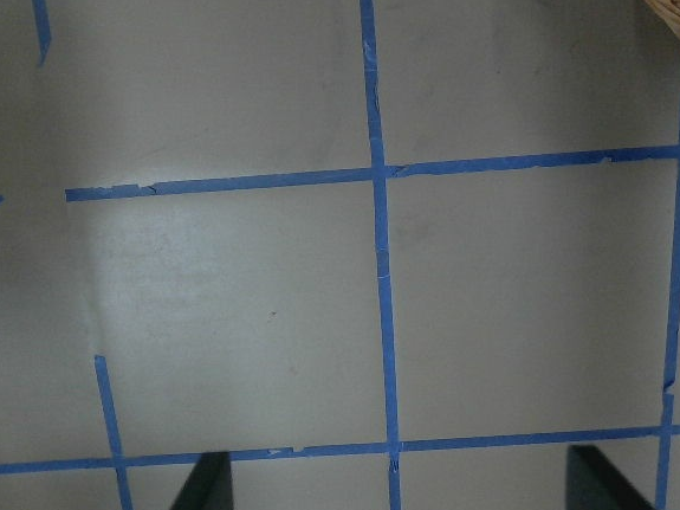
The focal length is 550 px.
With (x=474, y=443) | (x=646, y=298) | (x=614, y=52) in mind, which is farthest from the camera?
(x=474, y=443)

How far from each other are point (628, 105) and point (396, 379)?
282mm

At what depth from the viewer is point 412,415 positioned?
472mm

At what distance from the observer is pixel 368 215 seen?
0.44m

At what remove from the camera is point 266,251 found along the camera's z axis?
17.55 inches

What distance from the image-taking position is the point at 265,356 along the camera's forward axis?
0.47 metres

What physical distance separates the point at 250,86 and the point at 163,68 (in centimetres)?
6.6

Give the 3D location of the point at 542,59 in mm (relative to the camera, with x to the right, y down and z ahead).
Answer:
(150, -145, 407)

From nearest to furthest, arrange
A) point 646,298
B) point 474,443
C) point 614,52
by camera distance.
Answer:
point 614,52
point 646,298
point 474,443

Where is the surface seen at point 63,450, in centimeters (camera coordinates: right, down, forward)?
(-24.6, 17.4, 49.2)

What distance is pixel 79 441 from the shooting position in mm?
490

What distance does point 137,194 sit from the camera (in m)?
0.44

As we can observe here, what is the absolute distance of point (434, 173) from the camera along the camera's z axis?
42.7cm

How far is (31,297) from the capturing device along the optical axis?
1.518ft

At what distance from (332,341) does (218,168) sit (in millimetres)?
168

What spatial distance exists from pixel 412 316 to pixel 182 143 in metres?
0.23

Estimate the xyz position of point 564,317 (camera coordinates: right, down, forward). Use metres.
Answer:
(0.185, 0.052, 0.448)

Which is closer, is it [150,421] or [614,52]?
[614,52]

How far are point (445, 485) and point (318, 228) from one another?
25.6 cm

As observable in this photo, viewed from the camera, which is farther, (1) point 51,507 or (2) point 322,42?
(1) point 51,507

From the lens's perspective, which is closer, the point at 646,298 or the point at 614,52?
the point at 614,52

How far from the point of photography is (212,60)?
1.367ft

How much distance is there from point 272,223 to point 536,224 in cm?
20.9
